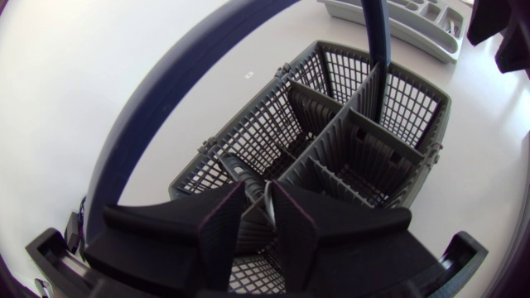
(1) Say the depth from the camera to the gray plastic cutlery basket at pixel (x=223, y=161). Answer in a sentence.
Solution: It's about 16.6 centimetres away.
